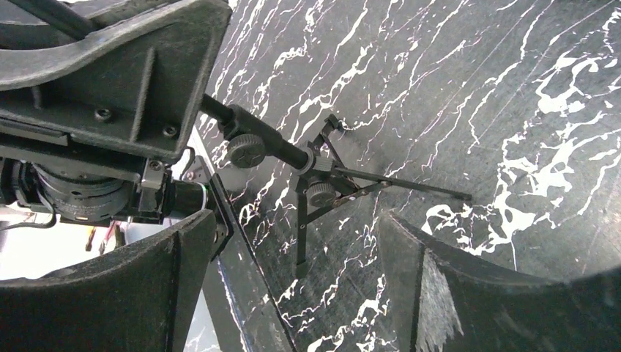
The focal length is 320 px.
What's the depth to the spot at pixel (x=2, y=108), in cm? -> ~12.9 cm.
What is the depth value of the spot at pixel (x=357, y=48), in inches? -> ~13.9 in.
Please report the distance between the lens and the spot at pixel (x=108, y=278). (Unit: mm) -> ~70 mm.
